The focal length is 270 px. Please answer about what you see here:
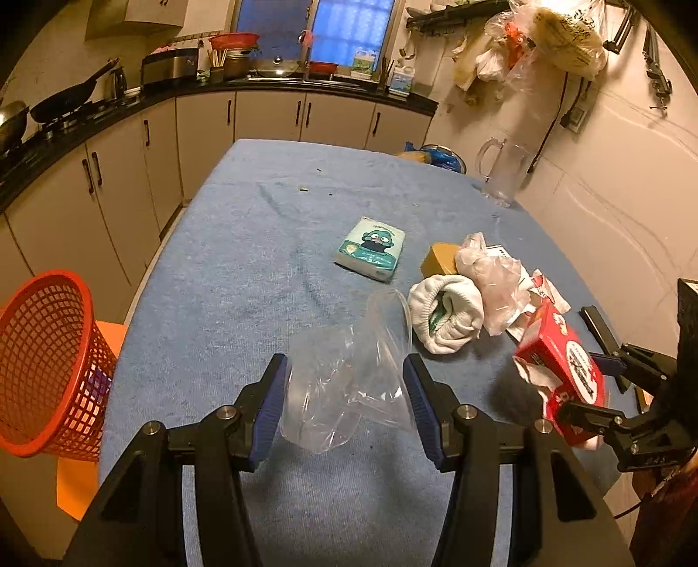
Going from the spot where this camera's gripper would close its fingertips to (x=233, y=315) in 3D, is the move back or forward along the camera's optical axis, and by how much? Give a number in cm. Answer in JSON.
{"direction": "forward", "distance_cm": 6.6}

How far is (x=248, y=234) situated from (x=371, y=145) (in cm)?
135.4

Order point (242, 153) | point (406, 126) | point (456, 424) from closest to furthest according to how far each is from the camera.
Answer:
point (456, 424) < point (242, 153) < point (406, 126)

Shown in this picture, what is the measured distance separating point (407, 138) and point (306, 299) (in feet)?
4.816

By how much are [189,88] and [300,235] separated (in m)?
1.415

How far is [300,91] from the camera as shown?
3.538ft

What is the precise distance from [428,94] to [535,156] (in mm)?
996

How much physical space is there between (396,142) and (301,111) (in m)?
0.560

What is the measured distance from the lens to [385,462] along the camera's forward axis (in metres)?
0.145

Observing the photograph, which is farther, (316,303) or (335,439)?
(316,303)

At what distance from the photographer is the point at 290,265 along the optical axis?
0.813ft

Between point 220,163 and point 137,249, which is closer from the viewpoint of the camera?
point 220,163

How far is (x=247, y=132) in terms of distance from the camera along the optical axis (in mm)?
1196

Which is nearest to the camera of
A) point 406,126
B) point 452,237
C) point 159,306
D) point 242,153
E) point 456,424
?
point 456,424

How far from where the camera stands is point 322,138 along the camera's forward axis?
1.297 meters

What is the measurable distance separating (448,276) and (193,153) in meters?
1.594

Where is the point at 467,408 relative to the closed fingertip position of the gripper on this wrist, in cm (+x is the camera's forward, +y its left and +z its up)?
(-5.4, -4.0, -0.4)

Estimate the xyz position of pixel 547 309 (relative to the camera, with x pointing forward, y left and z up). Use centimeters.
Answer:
(16.4, -15.4, -1.4)

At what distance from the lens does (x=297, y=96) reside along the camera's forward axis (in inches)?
43.07

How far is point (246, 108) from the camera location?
43.00 inches

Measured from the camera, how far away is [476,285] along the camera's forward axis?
203 mm

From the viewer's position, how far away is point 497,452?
0.054 metres

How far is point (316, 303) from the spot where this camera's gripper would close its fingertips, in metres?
0.099

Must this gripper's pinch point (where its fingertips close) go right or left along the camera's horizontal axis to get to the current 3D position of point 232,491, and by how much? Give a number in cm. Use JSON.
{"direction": "left", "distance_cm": 2.6}

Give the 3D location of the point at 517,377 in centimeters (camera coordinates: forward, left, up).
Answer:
(21.0, -16.3, -8.3)

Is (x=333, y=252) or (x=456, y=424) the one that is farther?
(x=333, y=252)

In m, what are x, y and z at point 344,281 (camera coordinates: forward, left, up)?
(0.248, 0.002, 0.008)
